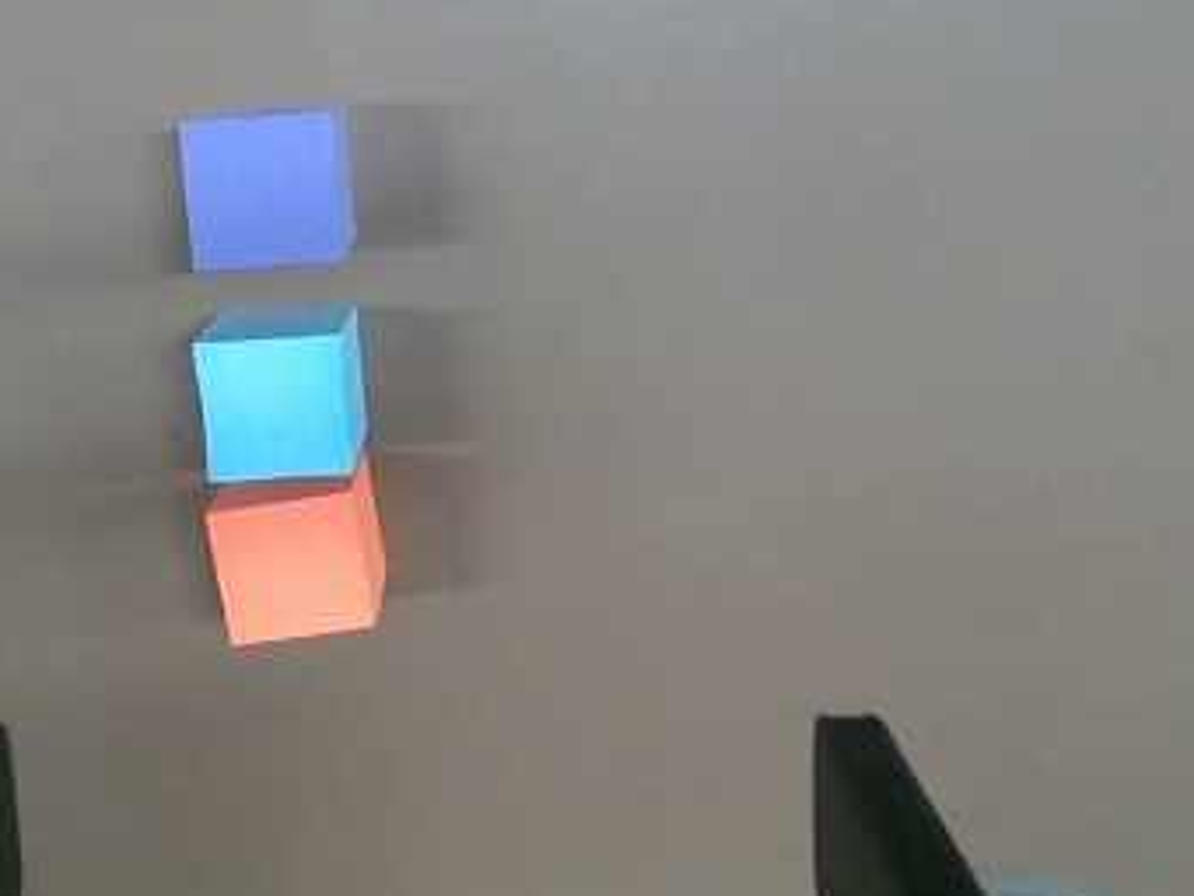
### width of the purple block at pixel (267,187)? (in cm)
6.8 centimeters

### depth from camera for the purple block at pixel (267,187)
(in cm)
53.4 centimeters

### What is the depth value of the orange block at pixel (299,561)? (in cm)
56.2 centimeters

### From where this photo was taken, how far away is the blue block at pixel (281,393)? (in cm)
54.9 centimeters

